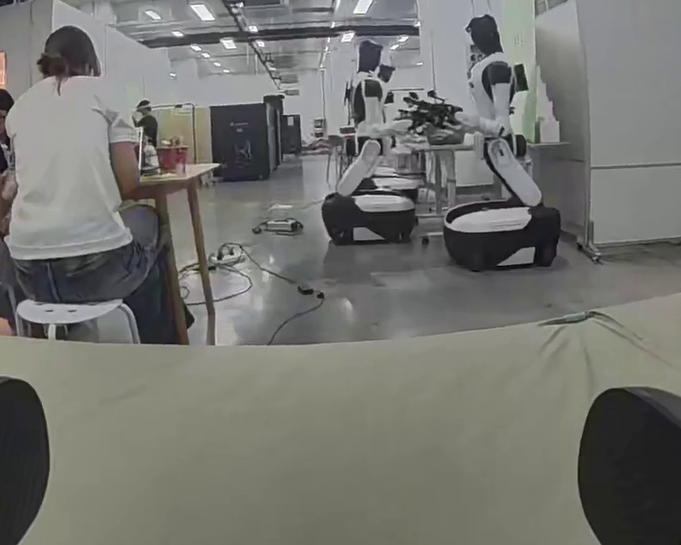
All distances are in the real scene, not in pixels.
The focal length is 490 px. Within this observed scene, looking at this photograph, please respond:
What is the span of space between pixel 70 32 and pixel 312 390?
4.208 feet

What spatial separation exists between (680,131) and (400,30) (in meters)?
5.302

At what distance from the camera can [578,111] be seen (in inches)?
110.00

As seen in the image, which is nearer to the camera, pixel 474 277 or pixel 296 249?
pixel 474 277

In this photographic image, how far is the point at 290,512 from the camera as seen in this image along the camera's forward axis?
1.665 ft

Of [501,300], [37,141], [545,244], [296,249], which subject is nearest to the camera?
[37,141]

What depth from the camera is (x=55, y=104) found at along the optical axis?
3.774 feet

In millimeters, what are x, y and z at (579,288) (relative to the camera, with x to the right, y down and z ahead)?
(1254, 132, 2400)

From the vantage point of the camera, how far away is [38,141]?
1.136 metres

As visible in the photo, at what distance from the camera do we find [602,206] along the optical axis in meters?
2.815

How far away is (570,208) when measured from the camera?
312.9cm

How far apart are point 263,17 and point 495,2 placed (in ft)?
13.918

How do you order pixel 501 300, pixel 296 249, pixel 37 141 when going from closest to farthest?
pixel 37 141 < pixel 501 300 < pixel 296 249

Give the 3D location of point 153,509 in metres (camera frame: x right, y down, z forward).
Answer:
(-0.202, 0.279, 0.496)

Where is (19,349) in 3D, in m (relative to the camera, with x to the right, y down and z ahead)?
(-0.637, 0.190, 0.849)

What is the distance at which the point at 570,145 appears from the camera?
3.010 meters

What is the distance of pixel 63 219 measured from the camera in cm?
113.4

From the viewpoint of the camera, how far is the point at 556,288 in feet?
8.079

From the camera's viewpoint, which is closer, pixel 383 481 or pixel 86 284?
pixel 383 481

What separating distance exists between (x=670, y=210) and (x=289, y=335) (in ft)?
8.401

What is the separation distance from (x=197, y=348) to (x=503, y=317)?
162.3cm

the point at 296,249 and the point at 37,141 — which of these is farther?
the point at 296,249

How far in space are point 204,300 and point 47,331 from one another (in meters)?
1.207
